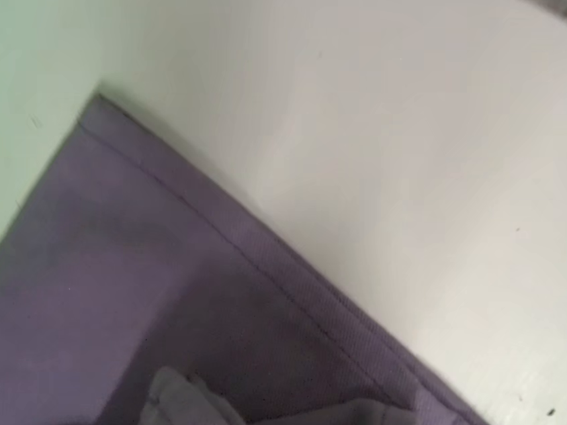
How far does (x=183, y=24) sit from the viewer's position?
0.653 ft

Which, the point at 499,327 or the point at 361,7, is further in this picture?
the point at 361,7

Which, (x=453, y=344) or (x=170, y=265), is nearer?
(x=453, y=344)

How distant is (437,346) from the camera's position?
0.168 m

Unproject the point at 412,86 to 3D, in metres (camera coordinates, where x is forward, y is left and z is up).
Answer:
(0.178, -0.051, 0.045)

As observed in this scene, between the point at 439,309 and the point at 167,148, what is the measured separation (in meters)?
0.125

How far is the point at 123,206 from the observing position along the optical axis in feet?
0.646

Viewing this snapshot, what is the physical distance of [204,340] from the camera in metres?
0.186

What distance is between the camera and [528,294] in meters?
0.163

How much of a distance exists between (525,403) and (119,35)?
0.216 metres

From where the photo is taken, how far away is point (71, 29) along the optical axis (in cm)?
20.9

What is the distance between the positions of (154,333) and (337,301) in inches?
3.09

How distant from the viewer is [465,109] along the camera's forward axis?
0.173m

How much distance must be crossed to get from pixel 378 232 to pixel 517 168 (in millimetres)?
57

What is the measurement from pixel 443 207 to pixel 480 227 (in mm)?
15

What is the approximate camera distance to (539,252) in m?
0.163

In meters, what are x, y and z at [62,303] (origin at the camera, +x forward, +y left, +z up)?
(0.200, 0.095, -0.038)

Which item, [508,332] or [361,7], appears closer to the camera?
[508,332]

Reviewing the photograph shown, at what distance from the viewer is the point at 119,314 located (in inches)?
7.67

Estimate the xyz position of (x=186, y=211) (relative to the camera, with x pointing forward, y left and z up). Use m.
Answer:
(0.191, 0.039, 0.000)

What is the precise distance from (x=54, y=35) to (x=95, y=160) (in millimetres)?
55
